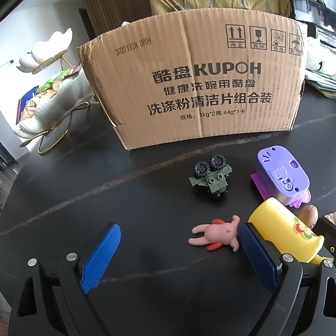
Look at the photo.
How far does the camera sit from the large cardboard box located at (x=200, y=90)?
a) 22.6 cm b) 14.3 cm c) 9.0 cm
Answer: b)
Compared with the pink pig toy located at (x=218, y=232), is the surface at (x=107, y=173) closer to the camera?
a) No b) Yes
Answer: a)
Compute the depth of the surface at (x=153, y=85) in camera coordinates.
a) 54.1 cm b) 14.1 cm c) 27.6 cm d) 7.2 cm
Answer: b)
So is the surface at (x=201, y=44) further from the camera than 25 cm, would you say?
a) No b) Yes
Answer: a)
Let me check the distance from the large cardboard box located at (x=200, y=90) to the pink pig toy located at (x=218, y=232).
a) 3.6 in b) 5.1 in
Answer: b)
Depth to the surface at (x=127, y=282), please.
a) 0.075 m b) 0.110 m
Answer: b)
